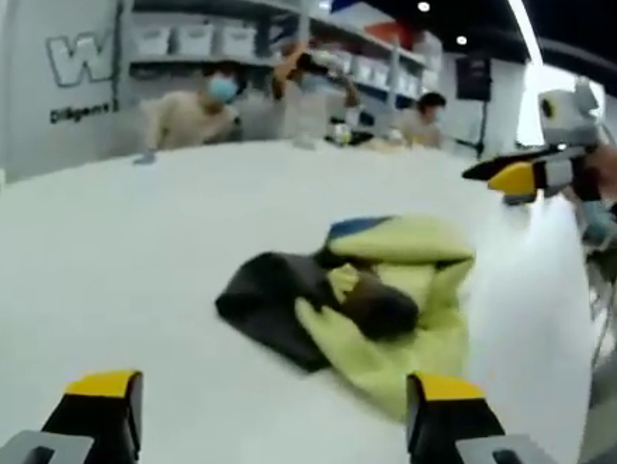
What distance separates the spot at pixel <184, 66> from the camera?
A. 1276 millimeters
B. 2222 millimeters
B
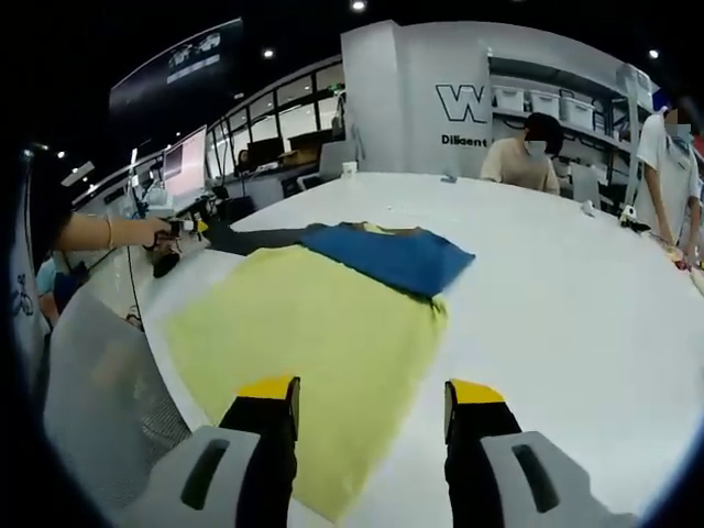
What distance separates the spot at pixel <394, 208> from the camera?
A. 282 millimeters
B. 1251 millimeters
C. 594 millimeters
C
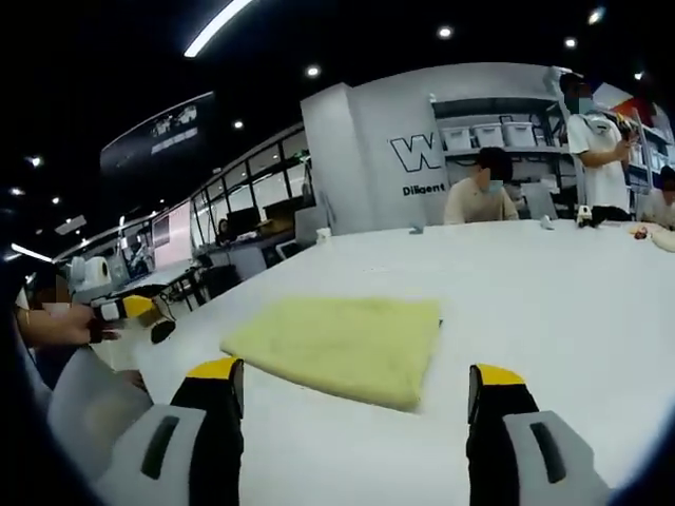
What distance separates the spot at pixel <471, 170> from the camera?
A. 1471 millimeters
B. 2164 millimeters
B
